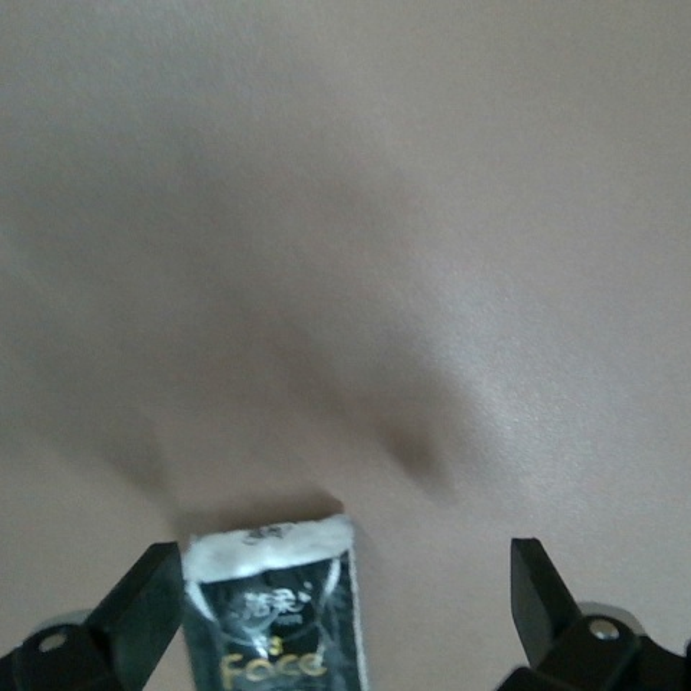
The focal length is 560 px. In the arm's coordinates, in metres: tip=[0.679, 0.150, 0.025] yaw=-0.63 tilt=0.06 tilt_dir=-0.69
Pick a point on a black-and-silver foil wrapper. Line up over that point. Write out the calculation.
Black-and-silver foil wrapper: pixel (275, 605)
Going straight down, the gripper lands at: (346, 543)
Error right in the picture ≈ -0.022 m
Error up in the picture ≈ -0.016 m
Picture right, in the arm's axes = (cos(yaw), sin(yaw)) = (cos(-0.63), sin(-0.63)) = (0.808, -0.589)
Picture up, in the arm's axes = (-sin(yaw), cos(yaw)) = (0.589, 0.808)
Move = error right * picture right + error up * picture up = -0.022 * (0.808, -0.589) + (-0.016) * (0.589, 0.808) = (-0.027, 0.000) m
New position = tip + move = (0.679, 0.150) + (-0.027, 0.000) = (0.652, 0.150) m
Length of the move = sqrt((-0.027)^2 + 0.000^2) = 0.027 m
Already lined up (within 0.02 m)? 0.027 >= 0.02, so no
